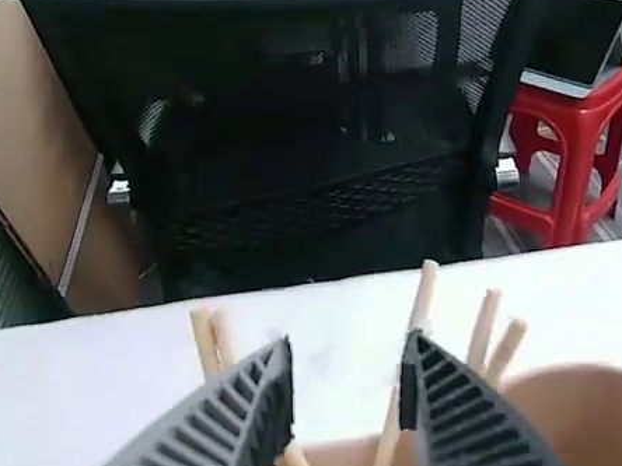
### Please determine how far apart the spot at pixel x=224, y=449 and the red plastic stool @ x=568, y=144 are. Answer in inches. Reply in plain English.
Straight-line distance, the spot at pixel x=224, y=449 to the red plastic stool @ x=568, y=144: 56 inches.

### closer one? the spot at pixel x=224, y=449 / the red plastic stool @ x=568, y=144
Answer in a sentence.
From the camera's viewpoint, the closer of the spot at pixel x=224, y=449 and the red plastic stool @ x=568, y=144 is the spot at pixel x=224, y=449.

### Determine whether the spot at pixel x=383, y=17 is positioned at a distance of less than 10 inches from the camera.
no

### In this picture, how far from the camera is the spot at pixel x=164, y=102? Answer in inches. Answer in a sentence.
Relative to the camera, the spot at pixel x=164, y=102 sits at a depth of 26 inches.

### What's the camera depth reading for the spot at pixel x=357, y=361? Answer in inches. Answer in a sentence.
In this image, the depth of the spot at pixel x=357, y=361 is roughly 17 inches.

### Say how much deeper the spot at pixel x=575, y=102 sits than the spot at pixel x=63, y=412. Answer in inches. Answer in a sentence.
Seen from the camera, the spot at pixel x=575, y=102 lies further off than the spot at pixel x=63, y=412 by about 35 inches.

### Give me the depth of the spot at pixel x=146, y=80. Answer in inches. Answer in a sentence.
The spot at pixel x=146, y=80 lies at roughly 25 inches from the camera.

